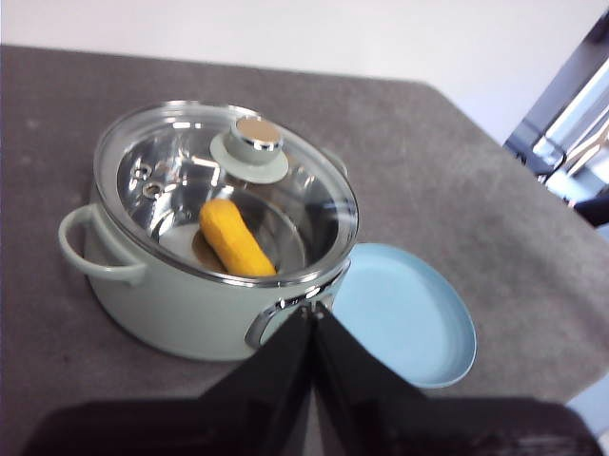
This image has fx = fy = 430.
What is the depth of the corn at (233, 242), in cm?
44.0
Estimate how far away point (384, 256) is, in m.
0.591
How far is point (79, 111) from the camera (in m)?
0.596
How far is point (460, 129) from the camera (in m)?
1.028
